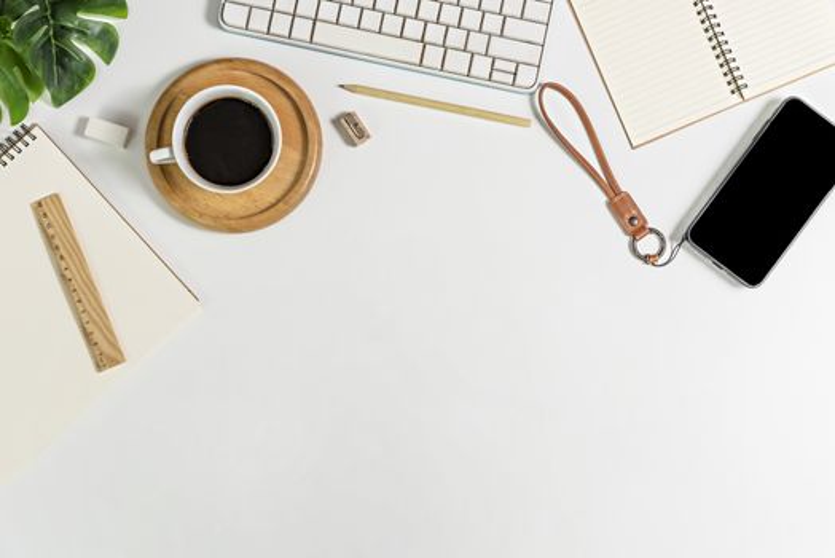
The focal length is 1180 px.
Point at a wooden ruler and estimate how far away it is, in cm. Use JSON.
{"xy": [78, 282], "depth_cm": 101.3}
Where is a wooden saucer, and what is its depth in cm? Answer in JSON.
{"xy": [289, 160], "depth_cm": 100.3}
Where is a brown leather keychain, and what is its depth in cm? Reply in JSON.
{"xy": [607, 182], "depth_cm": 104.5}
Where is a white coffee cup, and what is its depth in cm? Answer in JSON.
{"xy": [185, 121], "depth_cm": 96.6}
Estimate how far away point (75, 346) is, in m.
1.017
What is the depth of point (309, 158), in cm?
100.1
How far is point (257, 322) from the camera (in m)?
1.038
